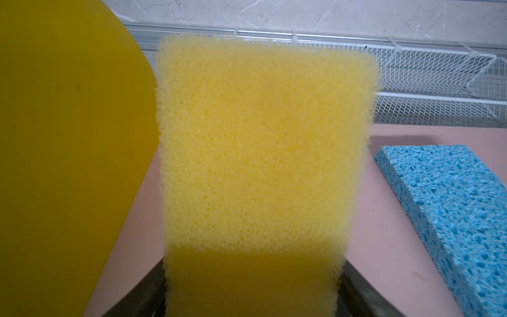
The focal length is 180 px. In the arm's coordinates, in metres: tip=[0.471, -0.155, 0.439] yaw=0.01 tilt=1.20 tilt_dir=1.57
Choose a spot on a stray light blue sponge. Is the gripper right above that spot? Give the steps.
Stray light blue sponge: pixel (451, 195)
Spot straight below the gripper: (250, 261)
Offset right in the image ≈ 0.138 m
Offset up in the image ≈ 0.034 m
Image right, in the arm's axes = (cos(yaw), sin(yaw)) = (cos(0.01), sin(0.01)) = (1.000, 0.010)
Image up, in the arm's axes = (-sin(yaw), cos(yaw)) = (-0.010, 1.000)
Move = offset right × image right + offset up × image up = 0.138 × (1.000, 0.010) + 0.034 × (-0.010, 1.000) = (0.138, 0.035) m
Target = tip + move = (0.471, -0.155) + (0.138, 0.035) = (0.609, -0.120) m
Distance to move = √(0.138² + 0.035²) = 0.142 m
Lined up (within 0.02 m)? 0.142 ≥ 0.02, so no
